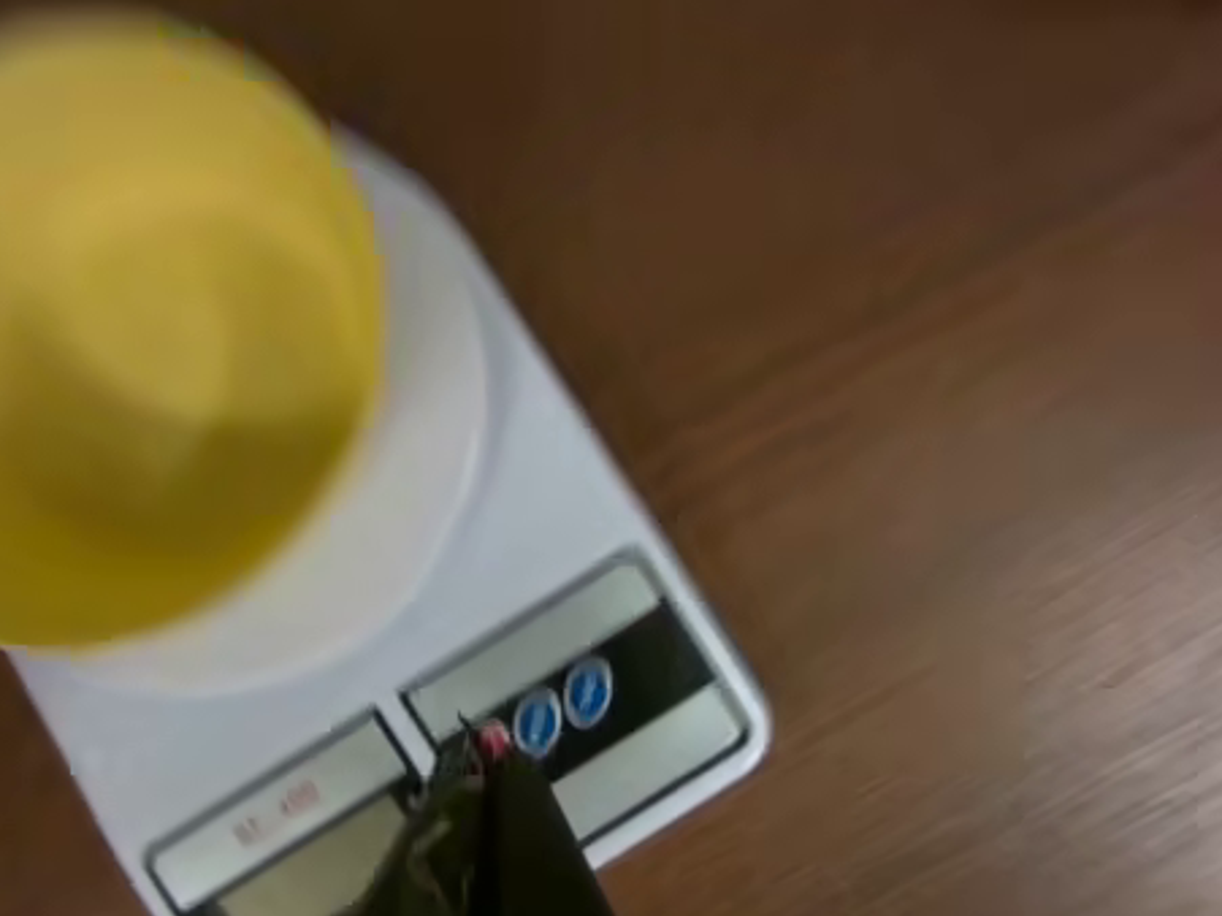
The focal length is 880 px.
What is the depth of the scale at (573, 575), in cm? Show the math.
True span ≈ 15.4 cm
Opposite edges: (68, 769), (590, 428)
Apparent span = √((590 - 68)² + (769 - 428)²) = 624 px
Distance = focal length · true span / apparent span = 880 · 15.4 / 624 = 21.7 cm
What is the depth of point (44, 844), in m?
0.236
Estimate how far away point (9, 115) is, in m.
0.178
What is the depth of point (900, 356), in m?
0.239
